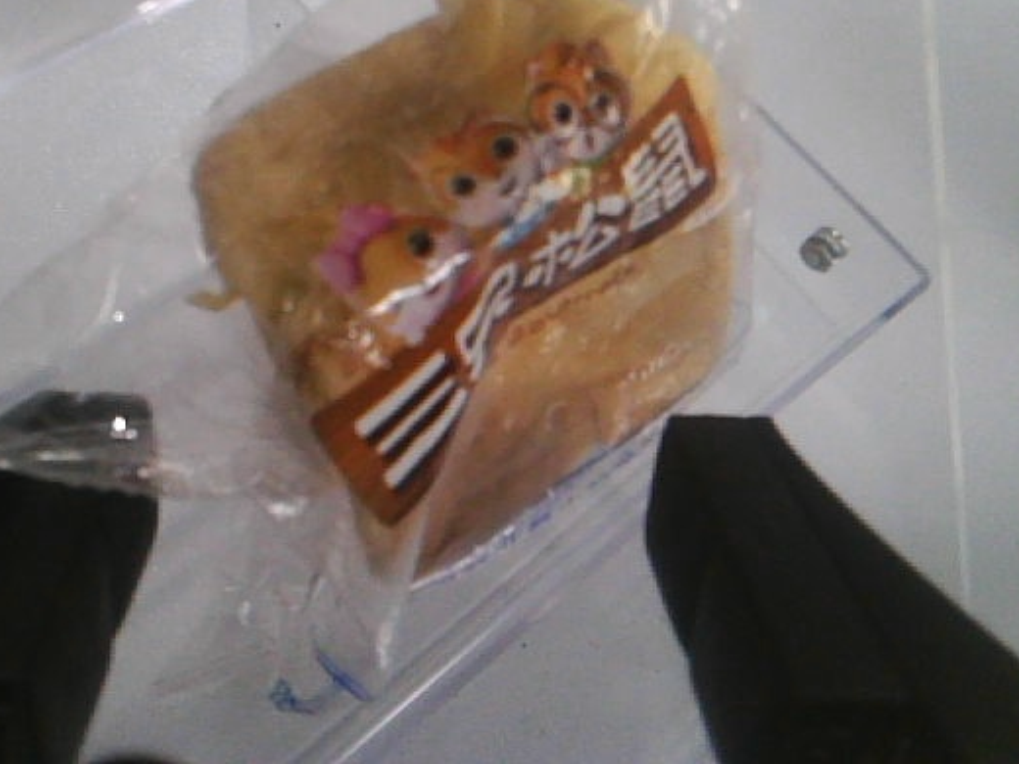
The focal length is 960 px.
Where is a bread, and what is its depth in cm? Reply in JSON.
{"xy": [473, 226], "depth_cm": 12.3}
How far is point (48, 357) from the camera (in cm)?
28.0
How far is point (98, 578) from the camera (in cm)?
9.0
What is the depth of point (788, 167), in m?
0.342
